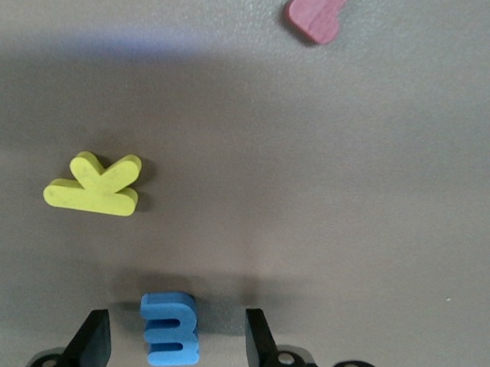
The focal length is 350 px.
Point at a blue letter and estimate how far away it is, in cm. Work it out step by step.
Location: (169, 329)
Endpoints: (145, 331), (197, 327)
Apparent span = √((197 − 145)² + (331 − 327)²) = 52 px
Real span ≈ 2.2 cm
Distance = focal length × real span ÷ apparent span = 350 × 2.2 ÷ 52 = 14.8 cm
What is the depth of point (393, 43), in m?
0.114
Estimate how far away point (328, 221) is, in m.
0.140
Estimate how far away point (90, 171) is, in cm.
12.3
